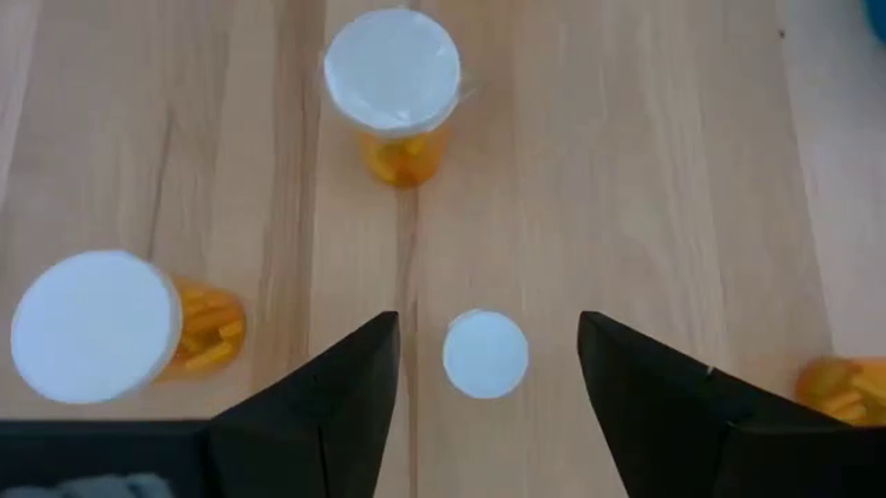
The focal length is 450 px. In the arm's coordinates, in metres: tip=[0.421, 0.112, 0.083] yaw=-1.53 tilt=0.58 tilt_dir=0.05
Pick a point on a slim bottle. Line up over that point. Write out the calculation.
Slim bottle: pixel (486, 354)
Going straight down, the gripper lands at: (480, 332)
Error right in the image ≈ 0.002 m
Error up in the image ≈ -0.007 m
Image right, in the arm's axes = (cos(yaw), sin(yaw)) = (cos(-1.53), sin(-1.53)) = (0.041, -0.999)
Image up, in the arm's axes = (-sin(yaw), cos(yaw)) = (0.999, 0.041)
Move = error right * image right + error up * image up = 0.002 * (0.041, -0.999) + (-0.007) * (0.999, 0.041) = (-0.007, -0.002) m
Goal = tip + move = (0.421, 0.112) + (-0.007, -0.002) = (0.414, 0.110) m
Length of the move = sqrt((-0.007)^2 + (-0.002)^2) = 0.007 m
Lined up before moving (within 0.02 m)? 0.007 < 0.02, so yes
